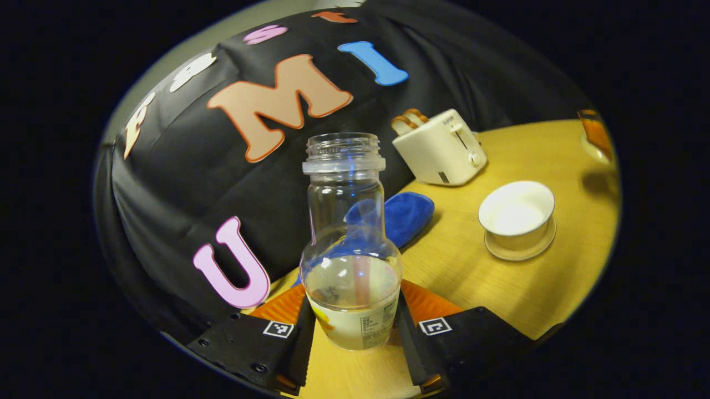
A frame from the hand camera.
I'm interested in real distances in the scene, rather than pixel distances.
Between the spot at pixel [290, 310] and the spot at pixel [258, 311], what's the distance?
~0.021 m
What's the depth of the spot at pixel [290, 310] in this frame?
0.086 m, roughly.
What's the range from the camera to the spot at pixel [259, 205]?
About 0.520 m.
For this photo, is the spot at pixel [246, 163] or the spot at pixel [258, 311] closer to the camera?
That would be the spot at pixel [258, 311].
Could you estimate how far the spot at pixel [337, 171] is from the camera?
Its depth is about 0.082 m.
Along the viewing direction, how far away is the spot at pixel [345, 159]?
That's 0.082 m.
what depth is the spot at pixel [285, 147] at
Roughly 0.491 m from the viewpoint.
